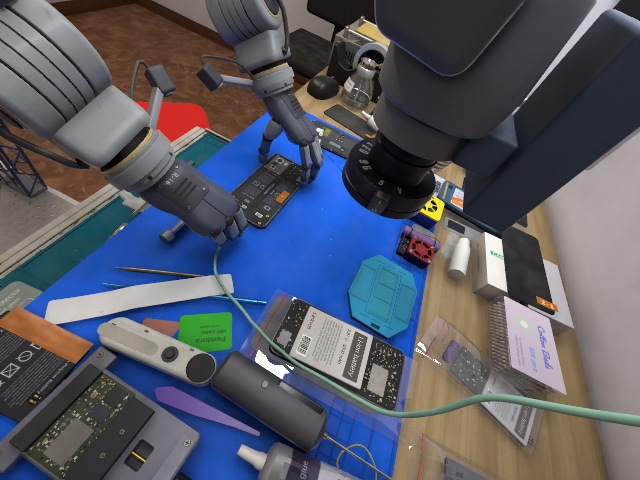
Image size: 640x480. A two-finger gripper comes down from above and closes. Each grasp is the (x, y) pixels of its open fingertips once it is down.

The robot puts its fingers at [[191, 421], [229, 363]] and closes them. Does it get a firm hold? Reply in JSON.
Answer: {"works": false, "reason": "finger_hits_object"}

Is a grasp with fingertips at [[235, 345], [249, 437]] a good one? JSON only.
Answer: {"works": true}

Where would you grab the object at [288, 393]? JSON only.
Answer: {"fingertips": [[249, 433], [284, 373]]}

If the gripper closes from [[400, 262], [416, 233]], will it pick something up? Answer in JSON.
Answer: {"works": true}

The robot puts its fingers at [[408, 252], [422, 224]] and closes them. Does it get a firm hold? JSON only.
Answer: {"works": false, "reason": "finger_hits_object"}

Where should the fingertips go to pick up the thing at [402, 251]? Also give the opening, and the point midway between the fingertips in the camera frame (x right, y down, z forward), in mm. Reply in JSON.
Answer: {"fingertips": [[395, 232], [439, 255]], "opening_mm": 82, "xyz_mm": [164, 7, 474]}

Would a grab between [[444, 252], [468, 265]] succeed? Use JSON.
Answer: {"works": true}

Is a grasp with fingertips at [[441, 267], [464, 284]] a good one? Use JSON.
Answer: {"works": true}

